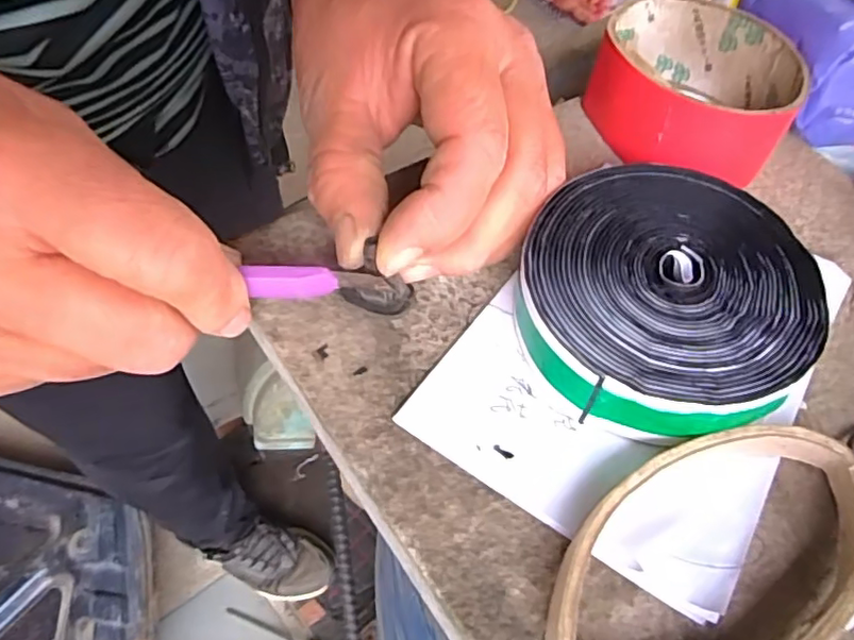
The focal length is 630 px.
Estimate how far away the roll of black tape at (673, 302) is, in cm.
20.8
